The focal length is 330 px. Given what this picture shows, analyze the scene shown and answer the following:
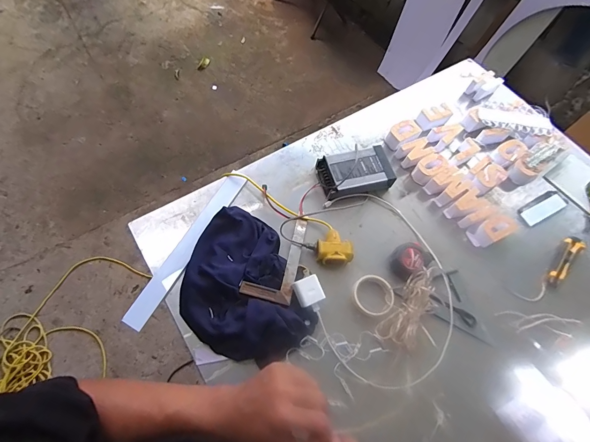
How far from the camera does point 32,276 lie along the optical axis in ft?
4.956

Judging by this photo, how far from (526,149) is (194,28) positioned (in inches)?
87.21

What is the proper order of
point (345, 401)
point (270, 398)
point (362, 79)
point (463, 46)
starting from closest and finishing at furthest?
point (270, 398)
point (345, 401)
point (463, 46)
point (362, 79)

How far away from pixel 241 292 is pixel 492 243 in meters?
0.623

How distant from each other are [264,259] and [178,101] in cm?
161.1

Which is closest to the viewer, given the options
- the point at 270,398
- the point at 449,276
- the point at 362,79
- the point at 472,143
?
the point at 270,398

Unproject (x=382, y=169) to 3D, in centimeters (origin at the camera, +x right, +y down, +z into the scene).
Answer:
(22.4, -13.4, 89.2)

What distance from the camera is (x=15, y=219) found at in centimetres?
163.8

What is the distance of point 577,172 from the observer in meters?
1.009

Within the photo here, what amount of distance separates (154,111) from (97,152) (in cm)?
42.4

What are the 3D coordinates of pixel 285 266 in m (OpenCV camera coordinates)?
(-0.025, 0.105, 0.766)

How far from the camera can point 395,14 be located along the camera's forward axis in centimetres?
217.3

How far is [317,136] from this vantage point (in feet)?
3.189

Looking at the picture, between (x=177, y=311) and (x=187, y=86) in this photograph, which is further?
(x=187, y=86)

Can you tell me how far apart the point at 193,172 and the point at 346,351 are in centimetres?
136.5

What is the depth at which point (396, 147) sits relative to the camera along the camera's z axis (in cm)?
95.8

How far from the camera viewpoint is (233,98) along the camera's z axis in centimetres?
208.3

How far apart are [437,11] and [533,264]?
1637 mm

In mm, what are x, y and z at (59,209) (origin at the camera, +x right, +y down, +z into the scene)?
(-1283, -62, 1675)

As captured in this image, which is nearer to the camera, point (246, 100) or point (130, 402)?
point (130, 402)

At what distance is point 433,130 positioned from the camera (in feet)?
3.268

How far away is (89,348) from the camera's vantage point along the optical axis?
1.408 m

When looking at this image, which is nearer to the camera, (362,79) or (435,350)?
(435,350)
